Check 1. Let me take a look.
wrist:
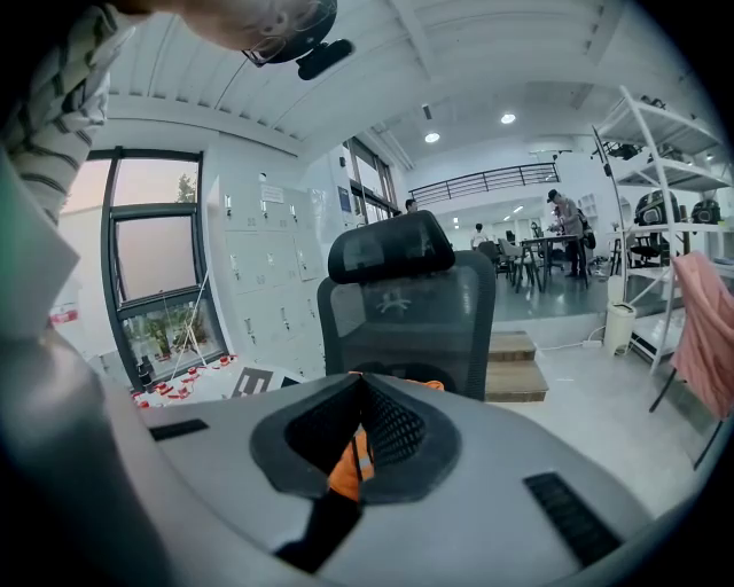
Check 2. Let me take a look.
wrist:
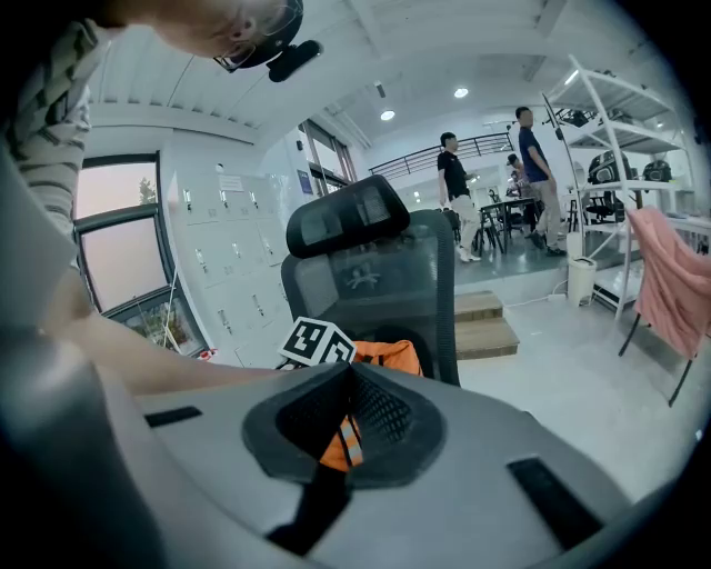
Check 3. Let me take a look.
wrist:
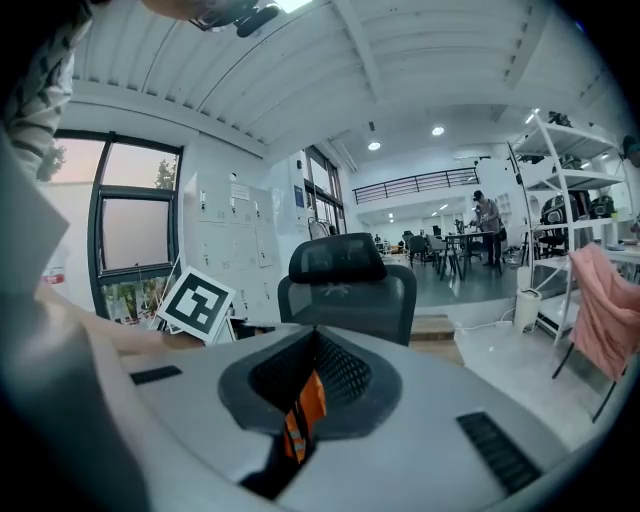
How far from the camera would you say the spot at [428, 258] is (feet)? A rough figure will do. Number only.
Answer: 12
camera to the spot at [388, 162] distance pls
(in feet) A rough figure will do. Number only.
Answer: 15
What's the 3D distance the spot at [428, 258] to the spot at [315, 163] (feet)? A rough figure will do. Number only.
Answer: 15
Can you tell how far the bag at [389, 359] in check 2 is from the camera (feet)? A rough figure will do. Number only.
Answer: 1
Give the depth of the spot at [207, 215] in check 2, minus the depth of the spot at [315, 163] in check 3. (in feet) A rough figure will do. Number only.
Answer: -12
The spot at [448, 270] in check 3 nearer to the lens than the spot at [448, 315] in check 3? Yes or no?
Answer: no
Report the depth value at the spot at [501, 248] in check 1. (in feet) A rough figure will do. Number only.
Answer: 7
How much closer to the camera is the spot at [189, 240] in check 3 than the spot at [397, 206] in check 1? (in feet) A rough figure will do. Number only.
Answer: 13
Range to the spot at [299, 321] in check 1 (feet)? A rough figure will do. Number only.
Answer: 5
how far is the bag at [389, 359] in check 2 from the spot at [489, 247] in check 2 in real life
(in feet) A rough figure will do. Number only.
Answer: 11
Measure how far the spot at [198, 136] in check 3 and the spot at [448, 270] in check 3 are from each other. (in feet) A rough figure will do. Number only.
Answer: 15
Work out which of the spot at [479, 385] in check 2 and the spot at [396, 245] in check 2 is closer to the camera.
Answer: spot at [396, 245] in check 2
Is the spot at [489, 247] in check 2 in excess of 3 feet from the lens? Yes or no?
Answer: yes
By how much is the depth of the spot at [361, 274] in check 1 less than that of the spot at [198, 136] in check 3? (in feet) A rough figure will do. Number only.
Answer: 3
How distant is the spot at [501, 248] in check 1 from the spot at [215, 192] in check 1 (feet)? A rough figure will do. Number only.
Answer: 11
